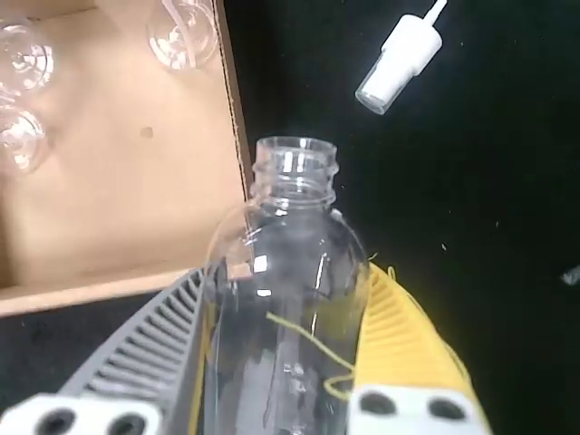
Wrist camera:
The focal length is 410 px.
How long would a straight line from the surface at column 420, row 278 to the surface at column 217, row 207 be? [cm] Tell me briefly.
Close to 11.4 cm.
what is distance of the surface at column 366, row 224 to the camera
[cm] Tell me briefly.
Roughly 21.8 cm from the viewpoint.
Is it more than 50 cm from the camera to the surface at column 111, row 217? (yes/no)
No.
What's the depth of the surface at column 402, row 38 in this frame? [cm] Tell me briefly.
20.6 cm or so.
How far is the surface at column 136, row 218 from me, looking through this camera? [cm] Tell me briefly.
22.9 cm or so.
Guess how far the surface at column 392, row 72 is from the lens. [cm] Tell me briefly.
It's roughly 21.5 cm from the lens.
